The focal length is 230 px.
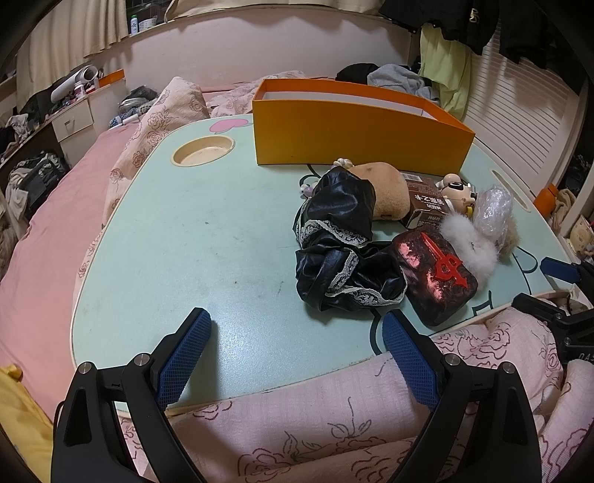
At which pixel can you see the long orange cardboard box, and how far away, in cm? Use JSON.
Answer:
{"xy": [356, 138], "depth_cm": 18.8}

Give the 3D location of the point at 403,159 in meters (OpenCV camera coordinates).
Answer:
(0.112, -0.093, 0.205)

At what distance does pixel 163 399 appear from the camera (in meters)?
0.055

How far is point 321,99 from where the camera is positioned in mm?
259

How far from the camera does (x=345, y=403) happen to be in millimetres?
78

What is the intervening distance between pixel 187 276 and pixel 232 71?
56.69 inches

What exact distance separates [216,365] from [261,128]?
0.600ft

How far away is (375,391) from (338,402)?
0.66 inches

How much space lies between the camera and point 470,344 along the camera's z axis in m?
0.090

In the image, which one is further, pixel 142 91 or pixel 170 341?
pixel 142 91

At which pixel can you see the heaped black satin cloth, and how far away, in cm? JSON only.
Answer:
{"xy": [342, 238], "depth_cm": 11.1}

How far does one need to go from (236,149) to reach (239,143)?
1.4 cm

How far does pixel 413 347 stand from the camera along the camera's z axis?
7.7 cm

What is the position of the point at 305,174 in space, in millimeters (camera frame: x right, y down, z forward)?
(10, -69, 204)

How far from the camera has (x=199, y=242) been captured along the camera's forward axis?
15.1 centimetres

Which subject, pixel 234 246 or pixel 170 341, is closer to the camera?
pixel 170 341

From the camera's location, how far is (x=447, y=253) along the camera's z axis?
11.4cm

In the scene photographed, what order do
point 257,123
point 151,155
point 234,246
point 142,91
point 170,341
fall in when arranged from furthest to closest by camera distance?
point 142,91 → point 151,155 → point 257,123 → point 234,246 → point 170,341

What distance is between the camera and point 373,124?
17.5cm
